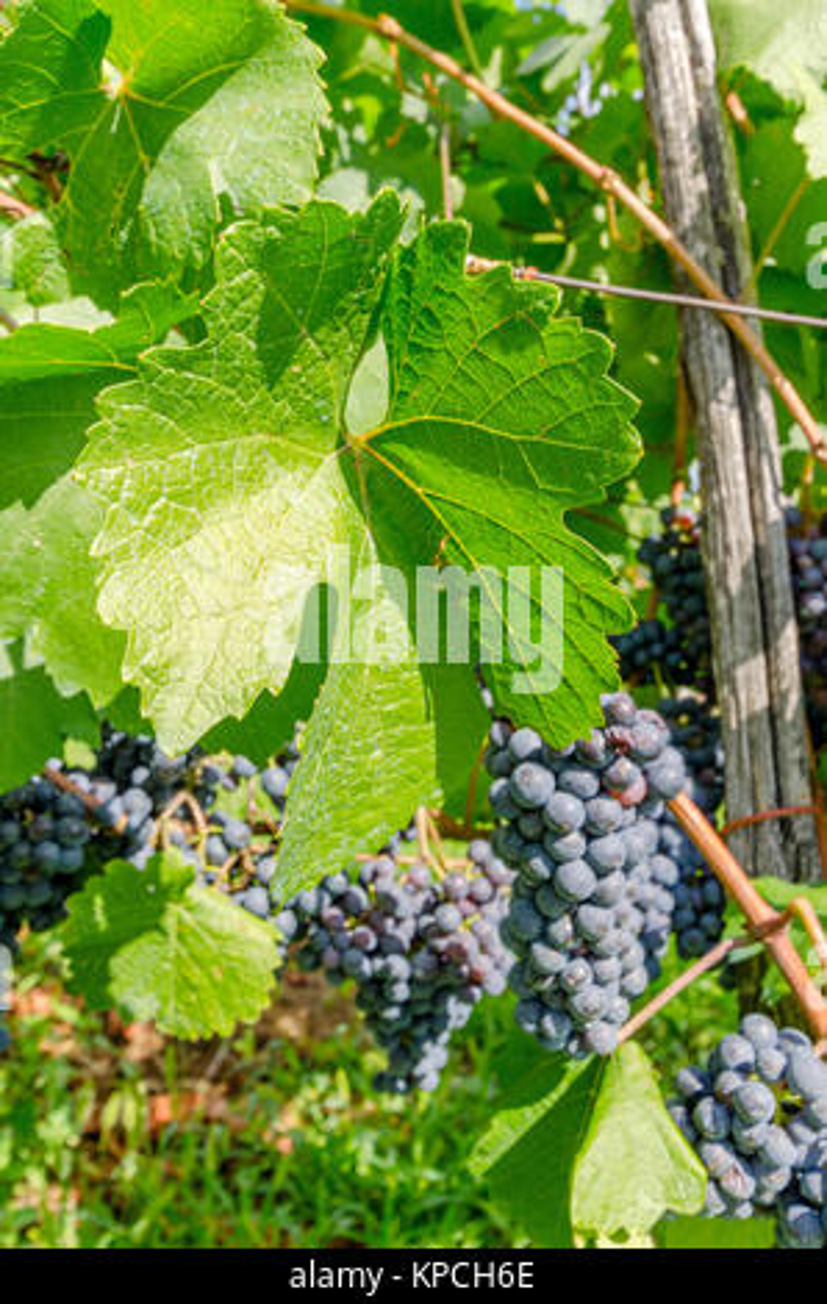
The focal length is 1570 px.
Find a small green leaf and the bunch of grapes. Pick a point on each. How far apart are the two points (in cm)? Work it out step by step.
Small green leaf: pixel (167, 950), depth ≈ 60.6 cm
Bunch of grapes: pixel (586, 872), depth ≈ 50.1 cm
Gap in the image plane ≈ 15.7 cm
Depth gap = 60.6 − 50.1 = 10.5 cm
Distance = √(gap in the image plane² + depth gap²) = √(15.7² + 10.5²) = 18.9 cm
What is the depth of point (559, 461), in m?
0.444
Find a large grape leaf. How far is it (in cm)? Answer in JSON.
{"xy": [351, 506], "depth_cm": 47.0}
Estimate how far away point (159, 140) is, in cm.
48.3
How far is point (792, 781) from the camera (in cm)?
57.1
